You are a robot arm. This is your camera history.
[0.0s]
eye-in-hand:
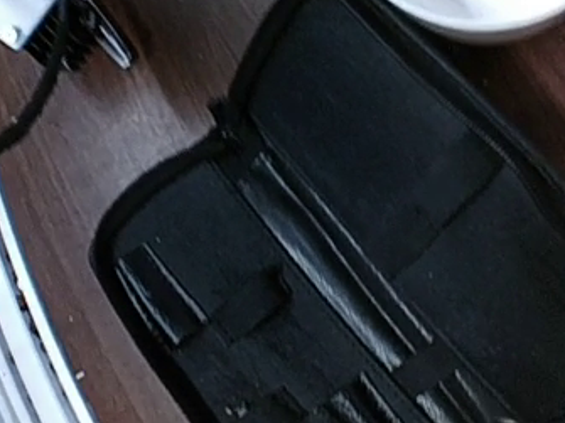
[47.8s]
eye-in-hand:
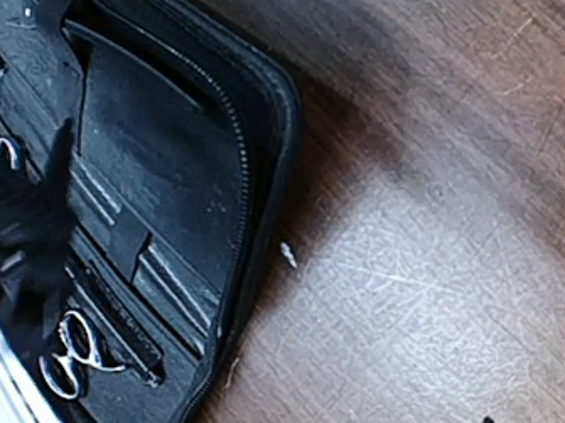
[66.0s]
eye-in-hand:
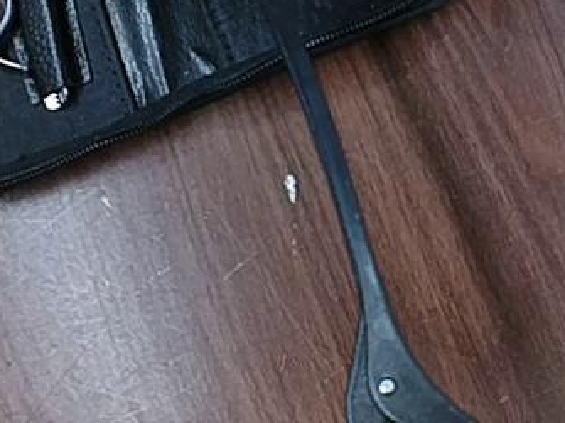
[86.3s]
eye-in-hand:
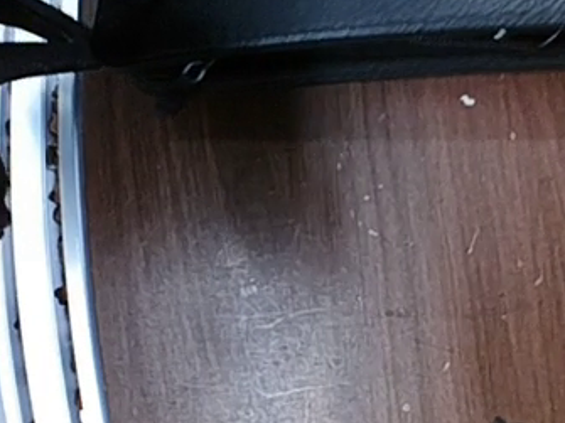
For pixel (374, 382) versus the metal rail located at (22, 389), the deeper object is the metal rail located at (22, 389).
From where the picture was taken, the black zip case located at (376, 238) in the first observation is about 25.0 centimeters away.
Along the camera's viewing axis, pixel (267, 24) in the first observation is 25.1 centimeters out.
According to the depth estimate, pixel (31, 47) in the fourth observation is 17.8 centimeters from the camera.
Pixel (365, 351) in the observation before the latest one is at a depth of 9.2 centimeters.
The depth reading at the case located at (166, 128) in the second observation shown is 18.5 centimeters.
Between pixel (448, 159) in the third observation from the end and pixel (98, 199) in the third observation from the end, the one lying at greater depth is pixel (98, 199) in the third observation from the end.
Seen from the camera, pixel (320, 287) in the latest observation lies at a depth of 19.6 centimeters.
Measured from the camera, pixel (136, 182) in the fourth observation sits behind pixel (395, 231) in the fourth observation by 3.3 centimeters.
